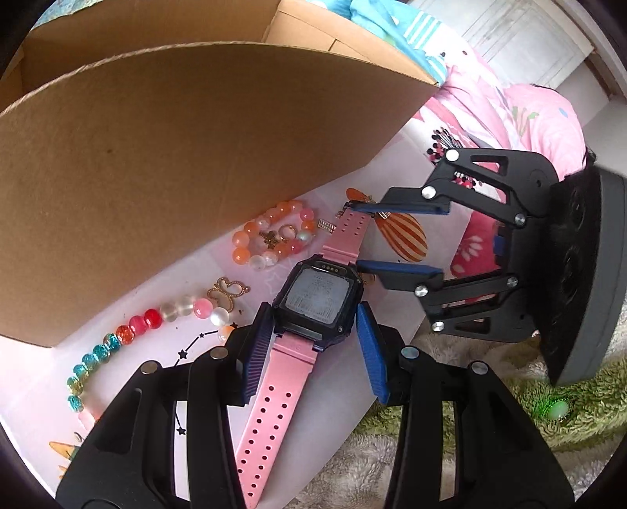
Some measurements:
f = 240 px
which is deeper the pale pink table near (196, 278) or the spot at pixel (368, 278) the spot at pixel (368, 278)
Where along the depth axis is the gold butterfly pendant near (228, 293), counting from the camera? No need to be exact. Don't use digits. fourteen centimetres
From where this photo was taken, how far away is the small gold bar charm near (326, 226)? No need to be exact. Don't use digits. nineteen centimetres
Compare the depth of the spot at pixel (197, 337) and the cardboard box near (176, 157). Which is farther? the spot at pixel (197, 337)
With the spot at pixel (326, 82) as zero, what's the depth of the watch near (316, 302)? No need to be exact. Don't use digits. four centimetres
